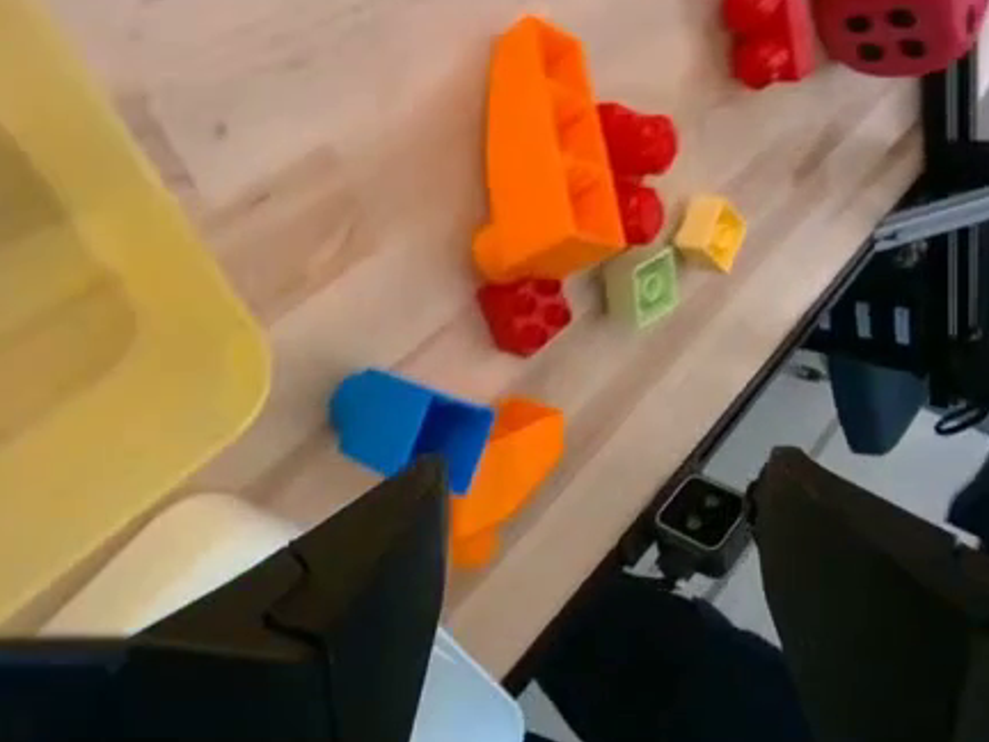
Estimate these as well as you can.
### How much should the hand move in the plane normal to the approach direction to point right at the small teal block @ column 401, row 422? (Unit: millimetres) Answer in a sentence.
The alignment correction needed for the small teal block @ column 401, row 422 in the end effector's frame is 53mm left and 49mm down.

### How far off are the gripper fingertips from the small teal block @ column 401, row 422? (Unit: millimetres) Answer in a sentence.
Right now, the small teal block @ column 401, row 422 is 142mm from the gripper tips.

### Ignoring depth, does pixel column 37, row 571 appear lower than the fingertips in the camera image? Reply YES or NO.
YES.

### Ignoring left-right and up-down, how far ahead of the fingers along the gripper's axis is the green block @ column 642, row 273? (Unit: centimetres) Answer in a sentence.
Ignoring sideways offset, the green block @ column 642, row 273 is ahead of the fingertips along the gripper's axis by 26.2cm.

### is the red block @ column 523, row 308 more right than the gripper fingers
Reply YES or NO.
NO.

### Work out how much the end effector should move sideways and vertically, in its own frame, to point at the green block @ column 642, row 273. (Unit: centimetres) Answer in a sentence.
To center the green block @ column 642, row 273 on the tool axis, the gripper moves 4.3cm right and 3.4cm down.

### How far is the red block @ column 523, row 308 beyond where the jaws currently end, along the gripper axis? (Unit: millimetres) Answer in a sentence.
The axial distance from the jaws to the red block @ column 523, row 308 is 204mm.

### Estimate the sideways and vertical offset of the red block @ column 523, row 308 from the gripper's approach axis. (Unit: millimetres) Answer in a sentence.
Aligning the claw with the red block @ column 523, row 308 in gripper coordinates takes 15mm left and 35mm down.

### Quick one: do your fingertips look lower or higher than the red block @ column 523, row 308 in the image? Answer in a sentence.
The fingertips are lower in the image.

